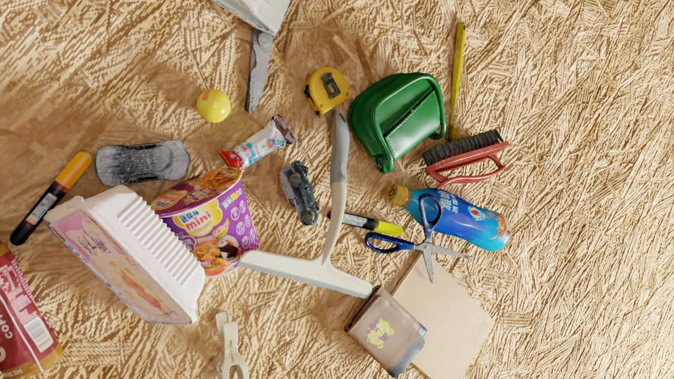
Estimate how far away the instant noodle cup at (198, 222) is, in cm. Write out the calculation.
Edge pixels: (170, 188), (236, 268)
Actual size across the view ~ 12.2 cm
Size in the image = sqrt((236 - 170)**2 + (268 - 188)**2) = 104 px
Focal length ~ 480 px
Distance from the camera = focal length * actual size / size in the image = 480 * 12.2 / 104 = 56.3 cm
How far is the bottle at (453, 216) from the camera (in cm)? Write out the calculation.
Edge pixels: (388, 189), (508, 239)
Actual size across the view ~ 20.0 cm
Size in the image = sqrt((508 - 388)**2 + (239 - 189)**2) = 130 px
Distance from the camera = focal length * actual size / size in the image = 480 * 20.0 / 130 = 73.8 cm
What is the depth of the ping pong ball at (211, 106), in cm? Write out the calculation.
Edge pixels: (196, 106), (230, 106)
Actual size across the view ~ 4.2 cm
Size in the image = 230 - 196 = 34 px
Distance from the camera = focal length * actual size / size in the image = 480 * 4.2 / 34 = 59.3 cm
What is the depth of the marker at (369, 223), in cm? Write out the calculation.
Edge pixels: (343, 218), (402, 232)
Actual size across the view ~ 9.0 cm
Size in the image = sqrt((402 - 343)**2 + (232 - 218)**2) = 61 px
Distance from the camera = focal length * actual size / size in the image = 480 * 9.0 / 61 = 70.8 cm
